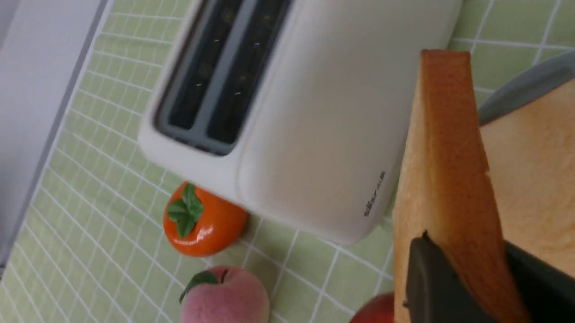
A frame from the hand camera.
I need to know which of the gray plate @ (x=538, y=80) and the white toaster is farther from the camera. gray plate
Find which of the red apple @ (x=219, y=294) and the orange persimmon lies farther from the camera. orange persimmon
